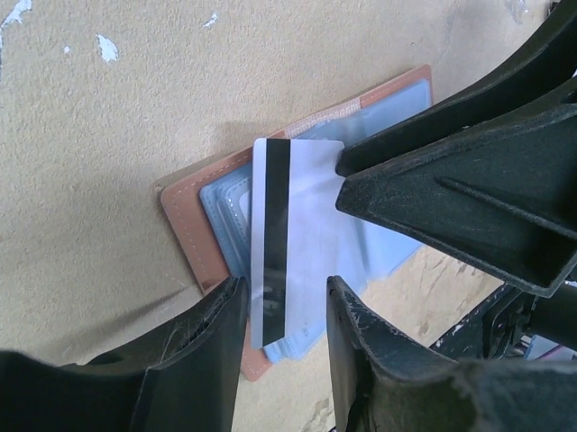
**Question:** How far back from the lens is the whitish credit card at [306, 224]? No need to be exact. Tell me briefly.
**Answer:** 17cm or so.

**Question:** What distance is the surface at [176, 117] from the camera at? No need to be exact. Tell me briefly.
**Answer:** Maybe 14cm.

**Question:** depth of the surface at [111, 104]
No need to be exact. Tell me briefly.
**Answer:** The surface at [111, 104] sits about 12cm away.

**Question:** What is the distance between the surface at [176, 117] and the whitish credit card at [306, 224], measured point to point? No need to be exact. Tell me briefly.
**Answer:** approx 7cm

